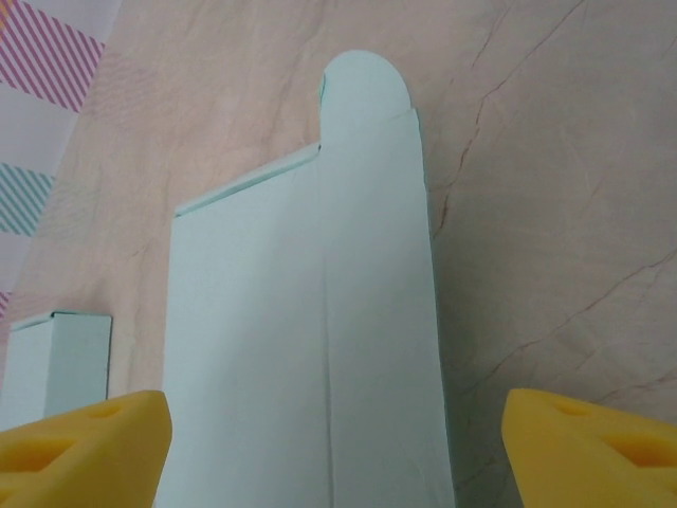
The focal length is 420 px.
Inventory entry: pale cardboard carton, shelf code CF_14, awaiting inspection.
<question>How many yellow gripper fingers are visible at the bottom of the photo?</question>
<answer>There are two yellow gripper fingers.</answer>
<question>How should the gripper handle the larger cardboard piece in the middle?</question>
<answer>Grip it gently by an edge so that the thin cardboard doesn't bend or crush.</answer>
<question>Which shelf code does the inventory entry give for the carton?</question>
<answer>CF_14</answer>
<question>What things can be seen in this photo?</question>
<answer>Two pale blue-green cardboard pieces, a marble-patterned surface, some striped material in the corner and two yellow gripper fingers.</answer>
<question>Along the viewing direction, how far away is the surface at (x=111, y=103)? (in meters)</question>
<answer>The surface at (x=111, y=103) lies at roughly 0.411 m from the camera.</answer>
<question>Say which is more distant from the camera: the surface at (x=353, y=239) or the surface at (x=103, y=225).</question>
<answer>Comparing the surface at (x=103, y=225) and the surface at (x=353, y=239), the more distant object is the surface at (x=103, y=225).</answer>
